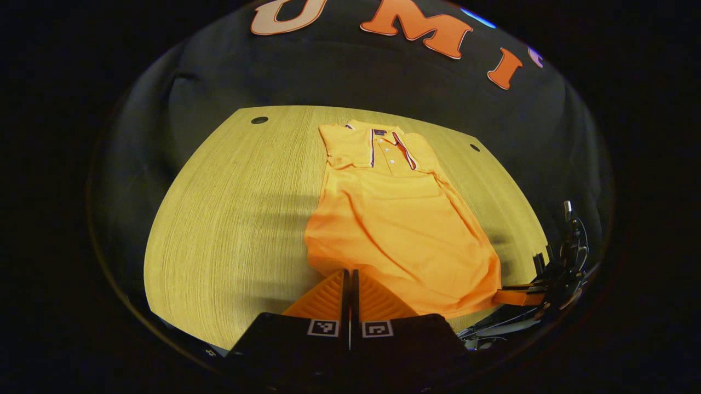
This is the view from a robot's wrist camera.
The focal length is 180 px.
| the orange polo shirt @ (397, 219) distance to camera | 11 inches |
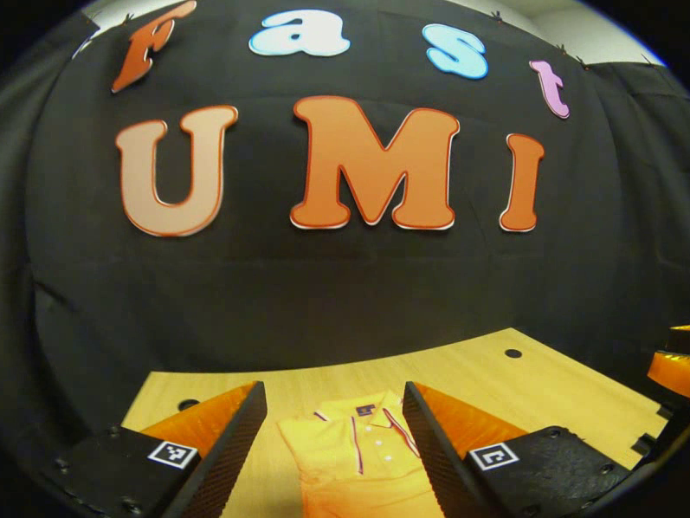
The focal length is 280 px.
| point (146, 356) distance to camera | 21 inches |
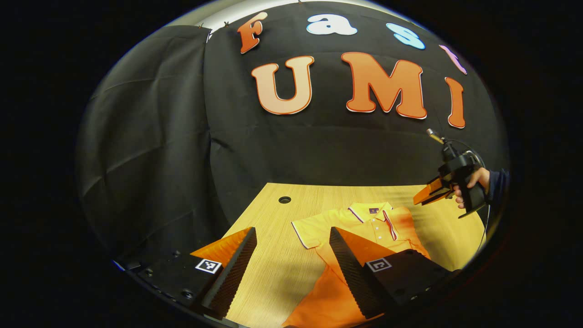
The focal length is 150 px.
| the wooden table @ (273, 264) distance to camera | 13 inches |
